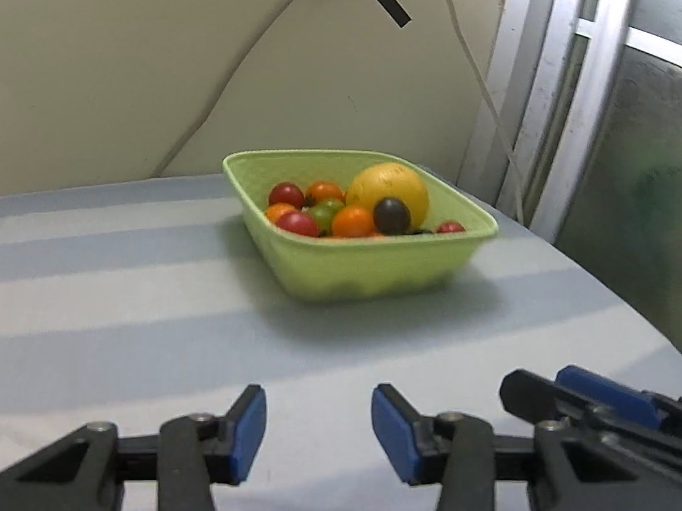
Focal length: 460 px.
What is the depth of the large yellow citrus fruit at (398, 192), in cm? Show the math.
Actual size ≈ 5.9 cm
Endpoints: (356, 177), (428, 203)
Size in the image = √((428 - 356)² + (203 - 177)²) = 77 px
Depth = focal length × actual size / size in the image = 460 × 5.9 / 77 = 35.2 cm
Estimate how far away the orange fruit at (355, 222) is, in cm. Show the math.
Actual size ≈ 2.9 cm
Endpoints: (332, 222), (373, 222)
Size in the image = 373 - 332 = 41 px
Depth = focal length × actual size / size in the image = 460 × 2.9 / 41 = 32.5 cm
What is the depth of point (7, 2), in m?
0.291
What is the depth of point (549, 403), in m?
0.150
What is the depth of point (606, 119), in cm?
43.7
